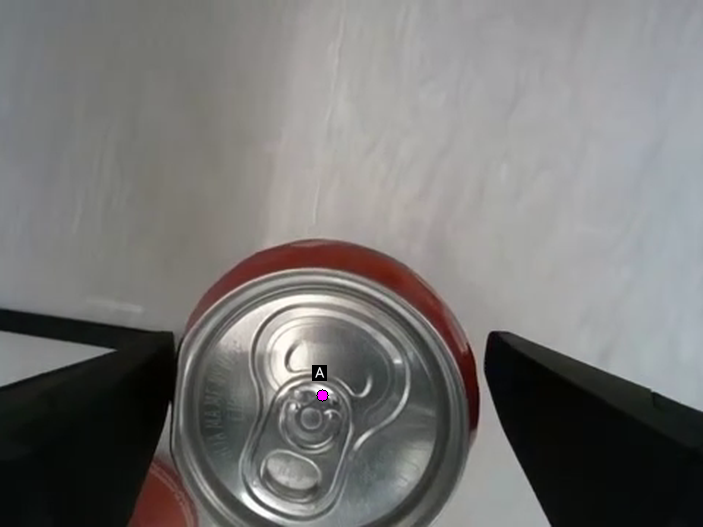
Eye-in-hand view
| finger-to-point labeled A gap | 0.021 m |
